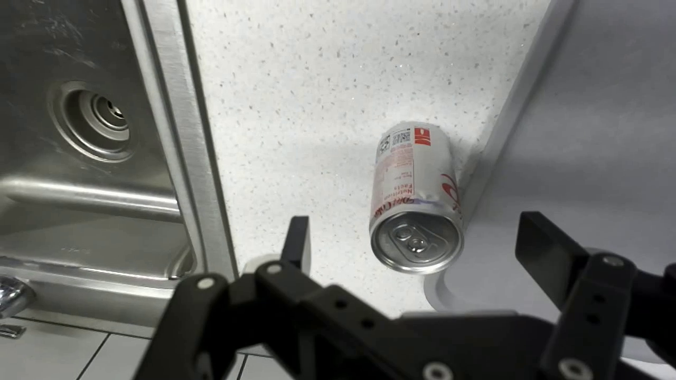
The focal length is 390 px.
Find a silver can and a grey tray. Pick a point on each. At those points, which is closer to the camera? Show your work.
Silver can: at (416, 214), depth ≈ 21.4 cm
Grey tray: at (583, 140), depth ≈ 28.1 cm
Depths: 21.4 < 28.1
Answer: silver can
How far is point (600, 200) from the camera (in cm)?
30.9
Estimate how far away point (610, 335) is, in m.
0.077
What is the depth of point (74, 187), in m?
0.544
